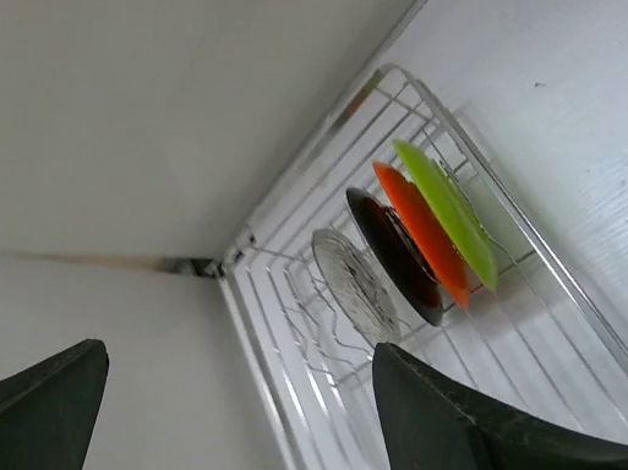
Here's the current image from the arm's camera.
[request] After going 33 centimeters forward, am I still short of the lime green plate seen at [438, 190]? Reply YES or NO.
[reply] NO.
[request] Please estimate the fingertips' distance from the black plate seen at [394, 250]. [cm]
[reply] 26.6 centimeters.
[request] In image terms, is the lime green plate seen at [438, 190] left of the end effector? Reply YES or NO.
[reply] NO.
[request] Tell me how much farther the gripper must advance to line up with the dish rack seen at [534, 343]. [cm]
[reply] 15.5 centimeters.
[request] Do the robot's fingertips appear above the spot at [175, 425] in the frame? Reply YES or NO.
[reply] YES.
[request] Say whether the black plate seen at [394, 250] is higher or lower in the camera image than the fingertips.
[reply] Higher.
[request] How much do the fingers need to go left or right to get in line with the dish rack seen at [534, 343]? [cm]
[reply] 25.1 centimeters right.
